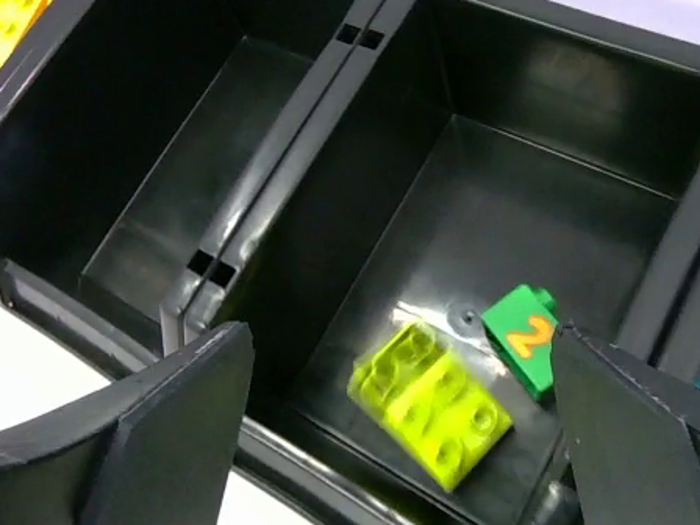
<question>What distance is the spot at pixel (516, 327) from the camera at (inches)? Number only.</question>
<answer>7.8</answer>
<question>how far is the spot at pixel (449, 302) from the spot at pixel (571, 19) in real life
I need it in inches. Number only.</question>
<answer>4.3</answer>
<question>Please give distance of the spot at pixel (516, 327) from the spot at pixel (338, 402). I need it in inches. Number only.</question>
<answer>3.1</answer>
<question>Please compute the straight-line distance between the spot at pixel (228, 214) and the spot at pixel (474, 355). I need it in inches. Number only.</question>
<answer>4.1</answer>
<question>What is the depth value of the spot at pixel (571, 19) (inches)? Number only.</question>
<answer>7.1</answer>
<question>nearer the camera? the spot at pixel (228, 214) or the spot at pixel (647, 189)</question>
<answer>spot at pixel (228, 214)</answer>
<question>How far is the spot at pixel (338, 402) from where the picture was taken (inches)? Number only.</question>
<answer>9.4</answer>
